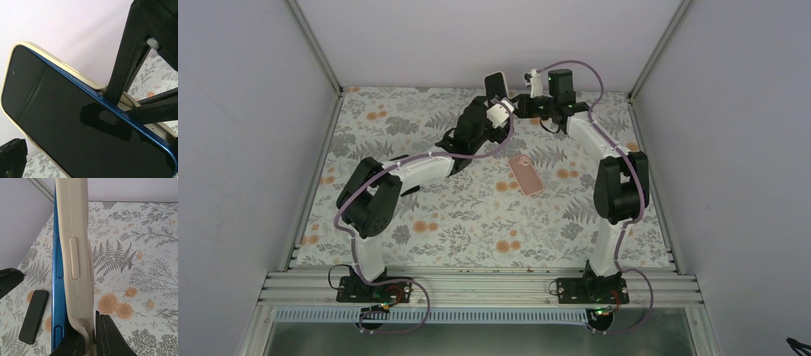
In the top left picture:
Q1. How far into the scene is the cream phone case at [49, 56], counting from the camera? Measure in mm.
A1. Approx. 122 millimeters.

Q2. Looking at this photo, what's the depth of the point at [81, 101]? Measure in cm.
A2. Approx. 11.3 centimeters.

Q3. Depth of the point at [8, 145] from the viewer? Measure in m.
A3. Approx. 0.082 meters.

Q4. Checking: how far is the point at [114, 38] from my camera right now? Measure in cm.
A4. Approx. 41.7 centimeters.

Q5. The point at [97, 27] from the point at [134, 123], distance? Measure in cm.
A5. Approx. 33.3 centimeters.

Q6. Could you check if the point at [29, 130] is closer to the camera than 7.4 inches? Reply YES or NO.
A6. YES.

